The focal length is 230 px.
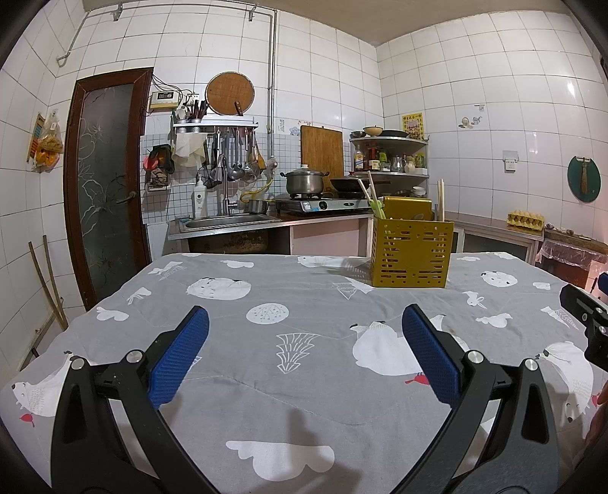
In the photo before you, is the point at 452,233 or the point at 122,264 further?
the point at 122,264

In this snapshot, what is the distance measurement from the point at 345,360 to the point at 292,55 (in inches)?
86.88

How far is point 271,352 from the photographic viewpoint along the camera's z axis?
0.248 metres

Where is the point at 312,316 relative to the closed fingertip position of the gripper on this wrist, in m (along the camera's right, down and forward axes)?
(0.013, 0.072, 0.196)

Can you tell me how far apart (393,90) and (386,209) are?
93.37 inches

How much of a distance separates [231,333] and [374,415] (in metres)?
0.200

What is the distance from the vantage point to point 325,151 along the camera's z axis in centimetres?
190.1

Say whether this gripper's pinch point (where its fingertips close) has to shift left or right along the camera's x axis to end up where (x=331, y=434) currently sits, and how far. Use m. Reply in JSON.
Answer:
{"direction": "right", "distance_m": 0.022}

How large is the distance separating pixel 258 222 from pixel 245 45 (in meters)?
1.518

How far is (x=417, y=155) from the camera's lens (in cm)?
194.3

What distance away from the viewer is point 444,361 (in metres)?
0.064

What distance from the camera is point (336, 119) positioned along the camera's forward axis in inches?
75.92

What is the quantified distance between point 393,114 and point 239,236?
2089 millimetres

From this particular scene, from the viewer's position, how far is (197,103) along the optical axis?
1242mm

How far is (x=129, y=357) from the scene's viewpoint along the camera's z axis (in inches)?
2.33

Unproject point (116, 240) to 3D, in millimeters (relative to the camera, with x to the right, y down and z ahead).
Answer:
(-1289, -11, 1233)

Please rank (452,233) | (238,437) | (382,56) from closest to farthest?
1. (238,437)
2. (452,233)
3. (382,56)

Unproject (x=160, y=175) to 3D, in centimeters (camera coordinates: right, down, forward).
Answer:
(-84.1, -39.4, 115.8)

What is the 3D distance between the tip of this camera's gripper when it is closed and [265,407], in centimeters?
12.1

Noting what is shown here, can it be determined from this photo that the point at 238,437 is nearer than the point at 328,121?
Yes

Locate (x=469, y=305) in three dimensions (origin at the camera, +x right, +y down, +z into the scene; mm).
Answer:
(280, 107, 317)

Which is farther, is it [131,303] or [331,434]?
[131,303]

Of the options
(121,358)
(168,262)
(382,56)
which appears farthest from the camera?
(382,56)

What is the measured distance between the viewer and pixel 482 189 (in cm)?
150.1

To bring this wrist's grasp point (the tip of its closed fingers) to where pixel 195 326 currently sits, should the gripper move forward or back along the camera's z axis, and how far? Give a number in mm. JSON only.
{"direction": "back", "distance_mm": 38}

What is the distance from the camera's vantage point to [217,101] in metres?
1.362

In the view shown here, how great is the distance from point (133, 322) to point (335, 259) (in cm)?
43.6
